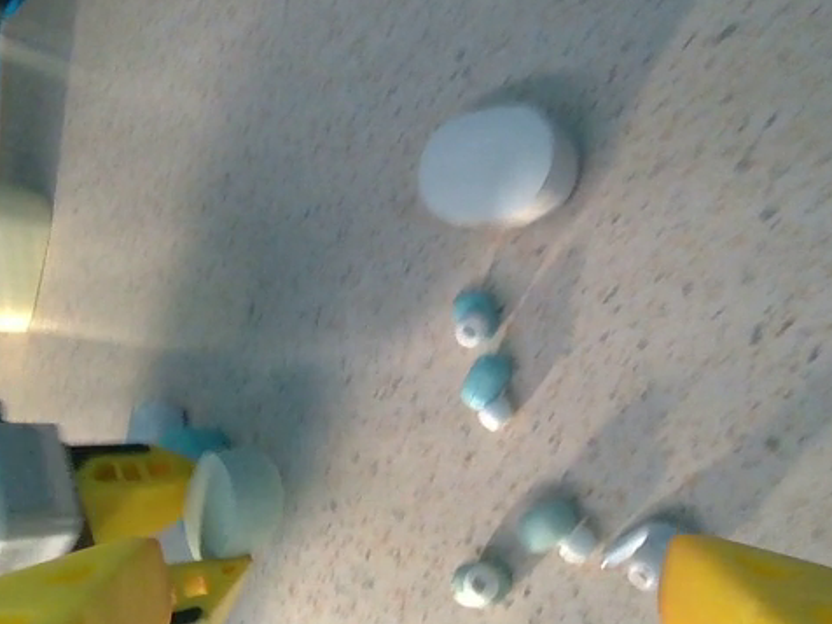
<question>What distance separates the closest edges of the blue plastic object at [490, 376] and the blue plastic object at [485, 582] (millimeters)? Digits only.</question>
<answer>54</answer>
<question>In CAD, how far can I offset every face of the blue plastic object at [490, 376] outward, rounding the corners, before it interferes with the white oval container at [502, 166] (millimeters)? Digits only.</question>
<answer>47</answer>
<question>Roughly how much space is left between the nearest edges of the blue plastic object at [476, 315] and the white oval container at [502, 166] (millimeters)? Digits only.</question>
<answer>23</answer>
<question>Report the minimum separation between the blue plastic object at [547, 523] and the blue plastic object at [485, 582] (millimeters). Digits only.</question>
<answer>12</answer>
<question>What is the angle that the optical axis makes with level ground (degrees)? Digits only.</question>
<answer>49</answer>
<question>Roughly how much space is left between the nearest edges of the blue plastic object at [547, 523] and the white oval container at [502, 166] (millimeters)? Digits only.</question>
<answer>95</answer>
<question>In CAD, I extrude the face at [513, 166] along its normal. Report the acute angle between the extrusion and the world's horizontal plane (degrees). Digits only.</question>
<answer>85</answer>
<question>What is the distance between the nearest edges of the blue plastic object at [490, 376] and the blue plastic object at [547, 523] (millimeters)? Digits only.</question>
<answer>39</answer>
